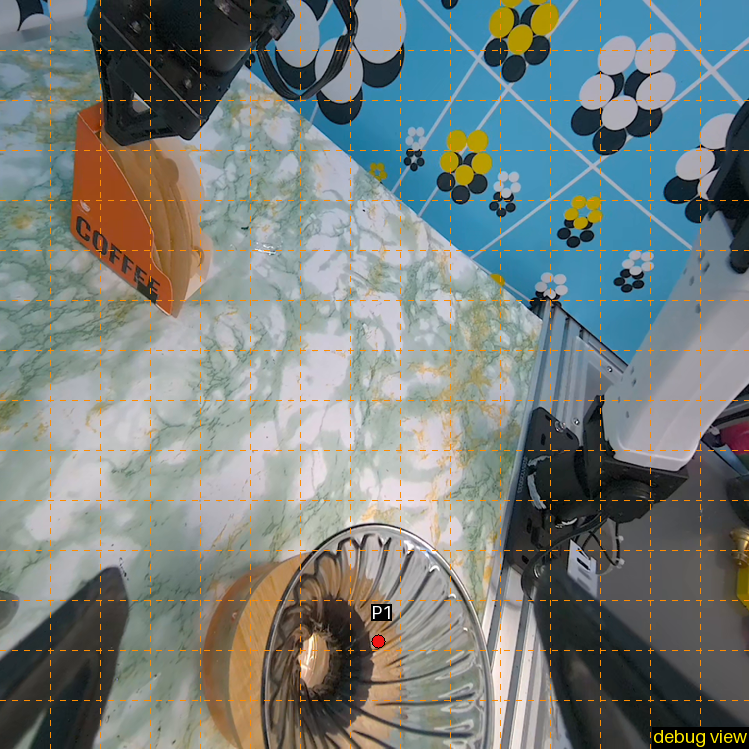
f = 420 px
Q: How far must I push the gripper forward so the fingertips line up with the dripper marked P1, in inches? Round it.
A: 3in
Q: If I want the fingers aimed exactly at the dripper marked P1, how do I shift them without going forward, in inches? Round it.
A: 1in right, 6in down
